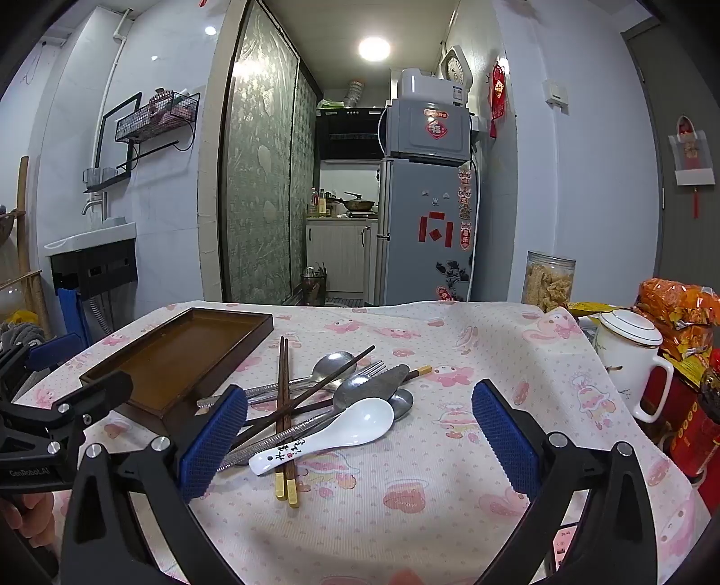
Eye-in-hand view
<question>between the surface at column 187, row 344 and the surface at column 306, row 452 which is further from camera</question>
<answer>the surface at column 187, row 344</answer>
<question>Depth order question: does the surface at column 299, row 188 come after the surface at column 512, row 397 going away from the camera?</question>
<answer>yes</answer>
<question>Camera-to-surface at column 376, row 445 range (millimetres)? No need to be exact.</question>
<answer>approximately 220 mm</answer>
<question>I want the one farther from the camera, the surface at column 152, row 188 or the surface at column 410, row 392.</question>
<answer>the surface at column 152, row 188</answer>
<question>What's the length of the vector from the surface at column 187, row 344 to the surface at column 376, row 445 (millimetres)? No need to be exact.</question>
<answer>approximately 314 mm</answer>
